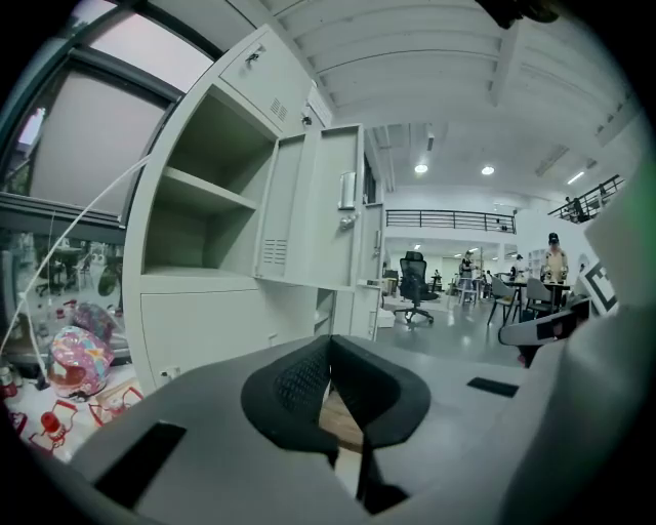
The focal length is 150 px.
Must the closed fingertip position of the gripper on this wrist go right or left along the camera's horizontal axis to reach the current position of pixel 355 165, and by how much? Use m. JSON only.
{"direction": "right", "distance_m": 0.060}

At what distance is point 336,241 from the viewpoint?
35.6 cm

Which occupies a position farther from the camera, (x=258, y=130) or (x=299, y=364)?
(x=258, y=130)

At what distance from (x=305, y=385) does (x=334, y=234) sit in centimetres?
31.6

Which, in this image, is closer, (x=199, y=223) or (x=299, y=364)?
(x=299, y=364)

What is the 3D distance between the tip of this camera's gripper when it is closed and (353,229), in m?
0.272

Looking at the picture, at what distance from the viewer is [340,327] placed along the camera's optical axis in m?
0.927

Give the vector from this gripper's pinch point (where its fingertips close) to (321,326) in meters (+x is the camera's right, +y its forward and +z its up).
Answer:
(-0.053, 0.875, -0.382)

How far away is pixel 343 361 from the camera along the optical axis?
8.7cm

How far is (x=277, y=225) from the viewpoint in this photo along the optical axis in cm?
40.6

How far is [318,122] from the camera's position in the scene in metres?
0.582

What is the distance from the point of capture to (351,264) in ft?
1.111

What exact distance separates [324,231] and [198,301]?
1.034 ft

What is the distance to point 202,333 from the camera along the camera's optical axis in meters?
0.247

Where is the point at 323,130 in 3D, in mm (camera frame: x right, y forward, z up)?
(-14, 373, 381)

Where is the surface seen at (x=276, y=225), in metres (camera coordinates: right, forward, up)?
(-0.142, 0.407, 0.099)

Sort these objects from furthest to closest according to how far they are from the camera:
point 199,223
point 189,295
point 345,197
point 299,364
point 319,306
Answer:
point 319,306 → point 199,223 → point 345,197 → point 189,295 → point 299,364

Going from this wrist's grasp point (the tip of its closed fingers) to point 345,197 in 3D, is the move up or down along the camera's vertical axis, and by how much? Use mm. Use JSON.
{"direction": "up", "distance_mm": 205}

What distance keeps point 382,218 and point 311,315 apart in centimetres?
60.9

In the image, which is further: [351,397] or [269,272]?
[269,272]

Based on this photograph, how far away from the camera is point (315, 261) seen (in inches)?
14.59

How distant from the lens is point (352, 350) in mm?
84

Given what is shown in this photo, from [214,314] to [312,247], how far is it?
268mm

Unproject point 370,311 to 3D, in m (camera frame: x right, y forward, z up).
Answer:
(0.255, 0.889, -0.301)

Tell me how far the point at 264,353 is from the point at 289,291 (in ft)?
1.392

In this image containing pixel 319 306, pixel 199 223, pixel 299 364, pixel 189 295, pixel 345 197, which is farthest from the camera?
pixel 319 306

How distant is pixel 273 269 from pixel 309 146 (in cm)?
35.7
